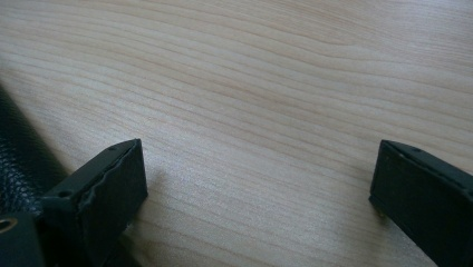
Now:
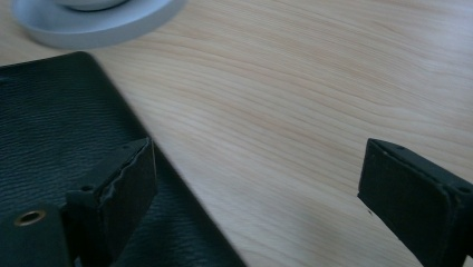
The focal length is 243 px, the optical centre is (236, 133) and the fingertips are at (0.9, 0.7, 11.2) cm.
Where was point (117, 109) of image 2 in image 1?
out of view
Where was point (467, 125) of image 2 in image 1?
[433, 60]
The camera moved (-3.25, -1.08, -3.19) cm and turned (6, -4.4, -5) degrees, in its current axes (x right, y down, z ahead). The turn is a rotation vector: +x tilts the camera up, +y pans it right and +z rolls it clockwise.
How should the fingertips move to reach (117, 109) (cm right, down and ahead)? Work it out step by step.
Match in image 1: out of view, so can't triangulate
Depth ≈ 14.3 cm
Right of the camera = (x - centre x) × depth / focal length = (117 - 236) × 14.3 / 243 = -7.0 cm
Down from the camera = (y - centre y) × depth / focal length = (109 - 133) × 14.3 / 243 = -1.4 cm
Offset = (right, down, depth) - fingertips = (-7.0, -1.4, 14.3) - (0.9, 0.7, 11.2) = (-7.9, -2.1, 3.1) cm
If I closed now, would that point be between the fingertips? no
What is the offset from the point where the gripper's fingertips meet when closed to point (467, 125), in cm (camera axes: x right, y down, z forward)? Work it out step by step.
Match in image 1: (433, 60)
Lens distortion: small
Without the rotation = (433, 60) rotated by (-6, 4.4, 5) degrees = (466, 102)
Disparity in y = 102 - 125 = -23 px
Pixels from centre = 102 - 133 = -31 px
Depth = (focal length × move down - pixels from centre × move ahead) / disparity = (243 × (-1.08) - (-31) × (-3.19)) / (-23) = (-262.44 - 98.89) / (-23) = -361.33 / (-23) = 15.7 cm
Right of the camera ≈ 15.1 cm
Down from the camera ≈ -0.5 cm
Offset = (right, down, depth) - fingertips = (15.1, -0.5, 15.7) - (0.9, 0.7, 11.2) = (14.2, -1.2, 4.5) cm
If I closed now, would that point be between the fingertips? no
